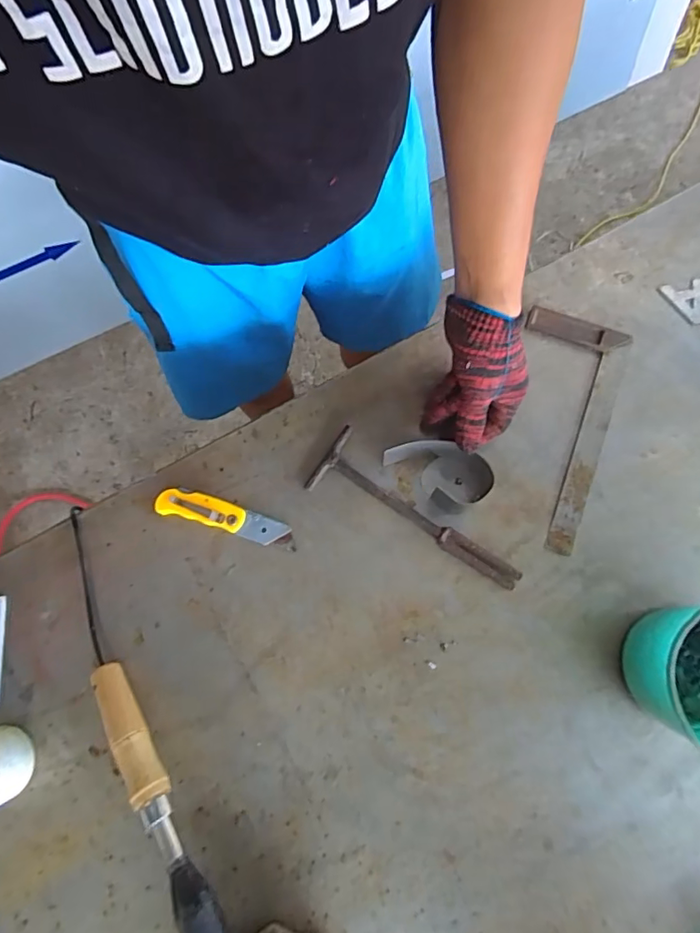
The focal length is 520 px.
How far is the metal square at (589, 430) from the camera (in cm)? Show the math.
Opposite edges: (608, 327), (546, 548)
Physical size parallel to the image plane ≈ 23.9 cm
Size in the image = √((608 − 546)² + (548 − 327)²) = 230 px
Distance from the camera = focal length × physical size ÷ size in the image = 520 × 23.9 ÷ 230 = 54.0 cm
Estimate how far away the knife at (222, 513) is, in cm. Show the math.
Opposite edges: (156, 497), (291, 536)
Physical size parallel to the image plane ≈ 14.1 cm
Size in the image = √((291 − 156)² + (536 − 497)²) = 141 px
Distance from the camera = focal length × physical size ÷ size in the image = 520 × 14.1 ÷ 141 = 52.0 cm
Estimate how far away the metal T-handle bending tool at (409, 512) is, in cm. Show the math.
Opposite edges: (334, 441), (510, 590)
Physical size parallel to the image plane ≈ 23.0 cm
Size in the image = √((510 − 334)² + (590 − 441)²) = 231 px
Distance from the camera = focal length × physical size ÷ size in the image = 520 × 23.0 ÷ 231 = 51.8 cm
